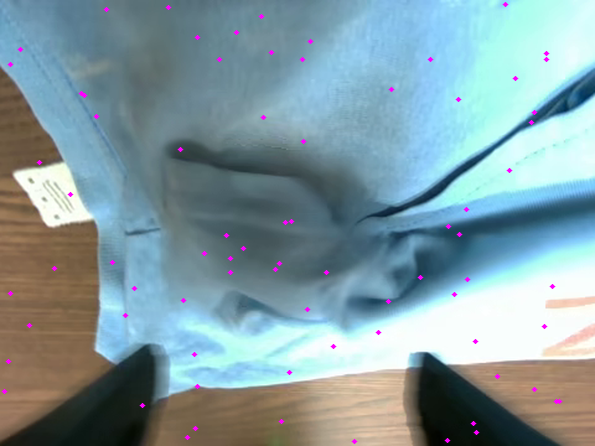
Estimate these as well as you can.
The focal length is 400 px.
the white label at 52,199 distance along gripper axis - 7 cm
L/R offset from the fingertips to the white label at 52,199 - Left by 9 cm
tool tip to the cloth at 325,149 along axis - 6 cm
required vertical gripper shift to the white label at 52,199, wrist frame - Up by 1 cm
